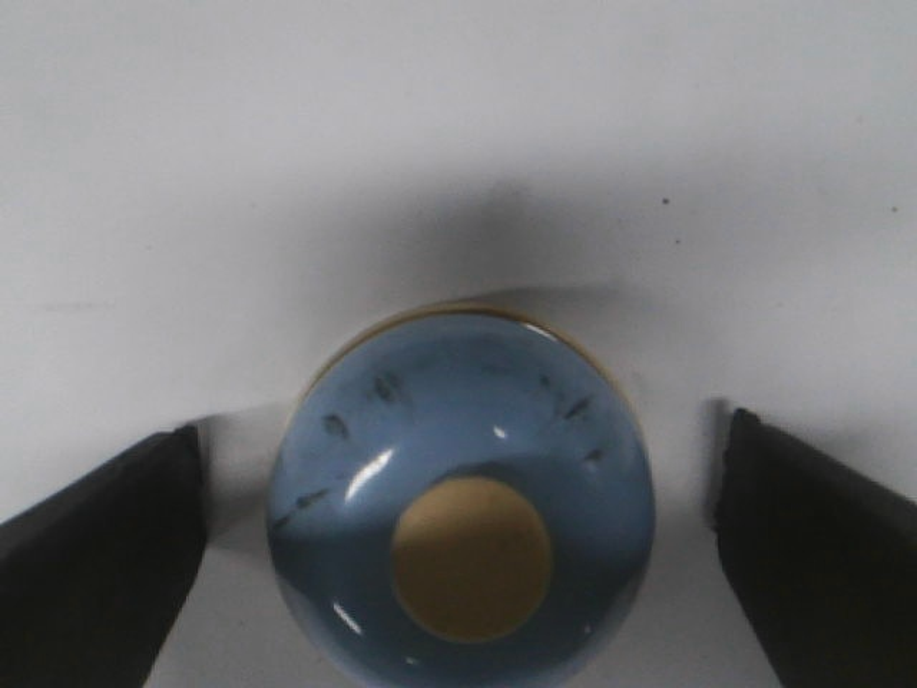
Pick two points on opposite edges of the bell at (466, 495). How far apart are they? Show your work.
Actual size ≈ 5.5 cm
Edge pixels: (270, 495), (652, 495)
Size in pixels = 652 − 270 = 382 px
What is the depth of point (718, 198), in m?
0.133
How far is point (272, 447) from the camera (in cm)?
13.0
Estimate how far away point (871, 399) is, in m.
0.132
